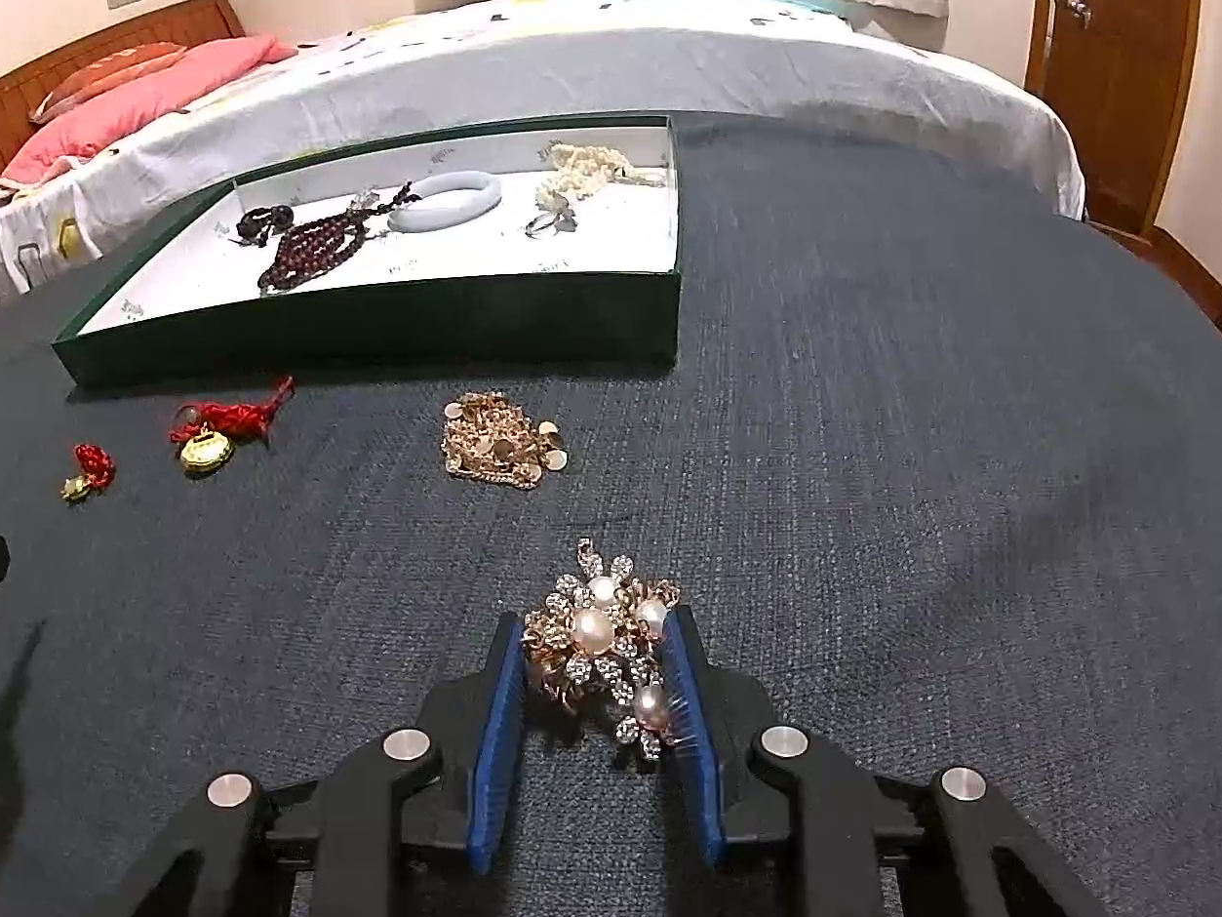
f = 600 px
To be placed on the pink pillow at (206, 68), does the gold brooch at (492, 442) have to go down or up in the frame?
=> Up
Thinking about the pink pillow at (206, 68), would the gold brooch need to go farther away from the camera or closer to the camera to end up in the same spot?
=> Farther
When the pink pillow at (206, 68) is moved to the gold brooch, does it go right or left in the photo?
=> Right
